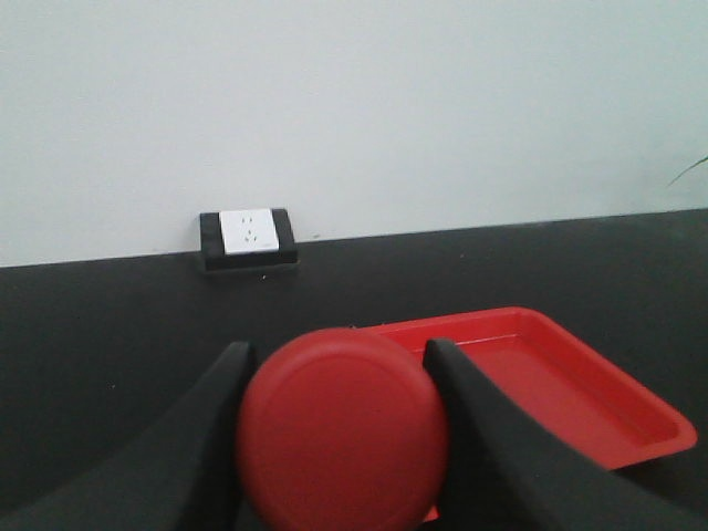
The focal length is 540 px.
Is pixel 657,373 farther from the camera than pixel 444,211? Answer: no
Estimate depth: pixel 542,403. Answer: 0.580 m
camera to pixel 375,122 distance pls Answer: 0.945 m
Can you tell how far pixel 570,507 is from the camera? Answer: 0.065 m
